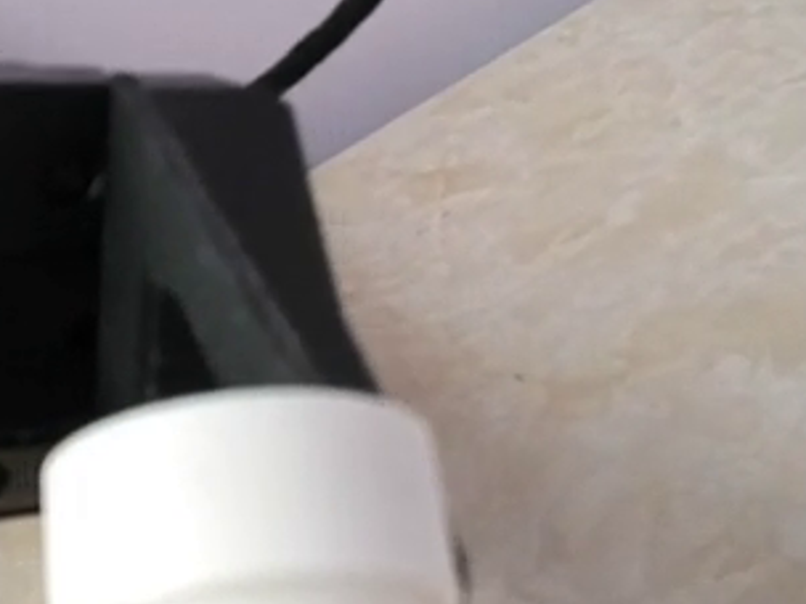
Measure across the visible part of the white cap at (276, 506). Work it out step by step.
Real size ≈ 2.7 cm
Endpoints: (45, 516), (440, 499)
Size in the image = √((440 - 45)² + (516 - 499)²) = 395 px
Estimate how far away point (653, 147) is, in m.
0.584
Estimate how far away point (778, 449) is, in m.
0.396
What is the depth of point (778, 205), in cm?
50.2
